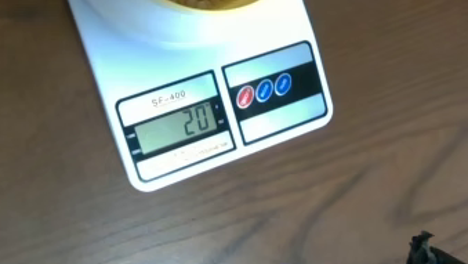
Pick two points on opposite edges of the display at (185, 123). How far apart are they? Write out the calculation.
Actual span: about 5.0 cm
Endpoints: (140, 140), (213, 114)
Apparent span = sqrt((213 - 140)^2 + (140 - 114)^2) = 77 px
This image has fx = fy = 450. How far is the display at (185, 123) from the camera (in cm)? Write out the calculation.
Distance = focal length * actual span / apparent span = 450 * 5.0 / 77 = 29.2 cm
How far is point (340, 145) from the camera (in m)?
0.336
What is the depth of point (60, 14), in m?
0.296
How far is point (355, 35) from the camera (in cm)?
34.5
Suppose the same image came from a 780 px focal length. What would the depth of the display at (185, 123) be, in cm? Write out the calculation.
Distance = focal length * actual span / apparent span = 780 * 5.0 / 77 = 50.6 cm
